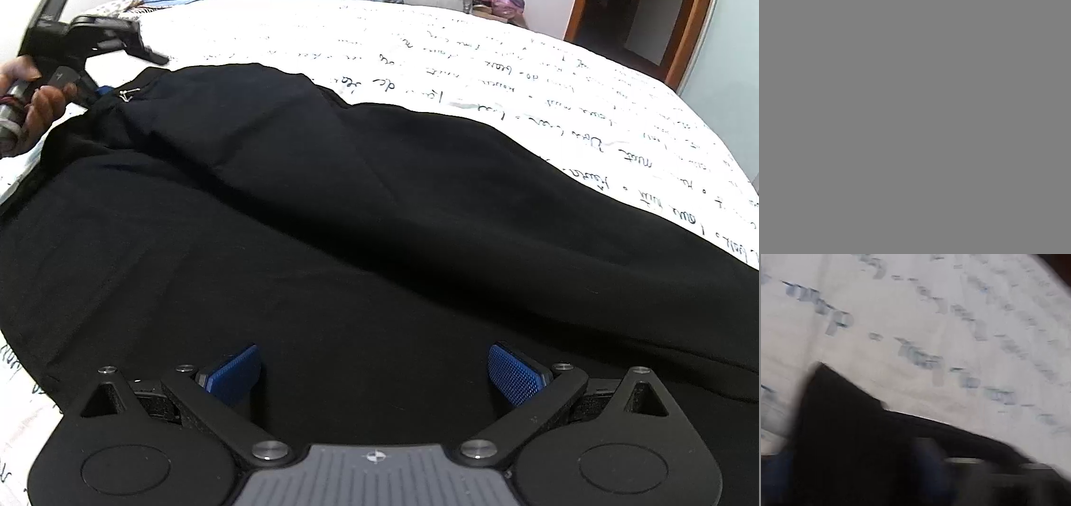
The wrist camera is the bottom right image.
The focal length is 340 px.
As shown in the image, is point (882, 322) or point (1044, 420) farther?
point (1044, 420)

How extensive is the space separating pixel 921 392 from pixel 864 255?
119 mm

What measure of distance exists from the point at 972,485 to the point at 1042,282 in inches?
20.95

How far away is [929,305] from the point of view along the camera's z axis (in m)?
0.28

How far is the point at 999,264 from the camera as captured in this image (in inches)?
17.50

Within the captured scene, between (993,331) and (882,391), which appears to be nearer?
(882,391)

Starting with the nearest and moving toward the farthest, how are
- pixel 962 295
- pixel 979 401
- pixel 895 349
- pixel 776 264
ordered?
pixel 776 264, pixel 895 349, pixel 979 401, pixel 962 295

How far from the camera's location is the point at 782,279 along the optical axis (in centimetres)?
19.2

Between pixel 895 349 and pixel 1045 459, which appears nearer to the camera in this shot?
pixel 895 349

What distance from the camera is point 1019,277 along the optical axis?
0.47 m

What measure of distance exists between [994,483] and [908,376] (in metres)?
0.14

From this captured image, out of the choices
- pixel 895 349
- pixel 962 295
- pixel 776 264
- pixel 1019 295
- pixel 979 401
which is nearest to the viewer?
pixel 776 264

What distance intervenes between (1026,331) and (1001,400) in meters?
0.14

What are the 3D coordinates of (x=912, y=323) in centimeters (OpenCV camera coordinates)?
(-0.3, -4.2, 25.5)

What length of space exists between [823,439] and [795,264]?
12.1cm

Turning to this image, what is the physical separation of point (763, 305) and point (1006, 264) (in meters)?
0.38

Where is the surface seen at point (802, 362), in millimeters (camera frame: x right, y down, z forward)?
(-61, -9, 177)

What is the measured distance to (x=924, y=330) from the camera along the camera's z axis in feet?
0.86

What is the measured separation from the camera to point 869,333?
0.22 metres

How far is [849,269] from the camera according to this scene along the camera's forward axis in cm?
23.7

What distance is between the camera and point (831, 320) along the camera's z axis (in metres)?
0.20

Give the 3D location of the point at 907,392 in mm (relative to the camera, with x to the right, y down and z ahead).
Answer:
(-6, 8, 220)

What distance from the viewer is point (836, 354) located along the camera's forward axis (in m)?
0.20
